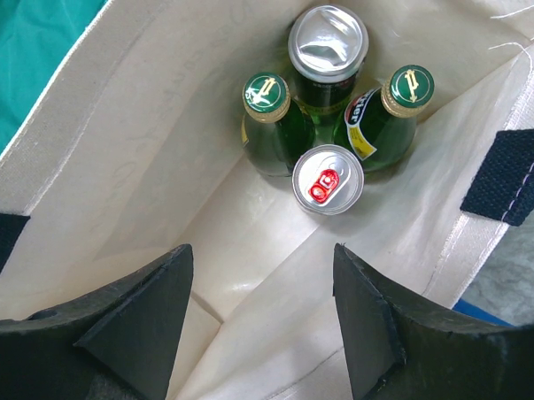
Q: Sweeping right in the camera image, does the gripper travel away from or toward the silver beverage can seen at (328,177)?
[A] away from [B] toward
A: [B] toward
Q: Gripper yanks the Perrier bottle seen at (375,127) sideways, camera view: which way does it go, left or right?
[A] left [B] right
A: [A] left
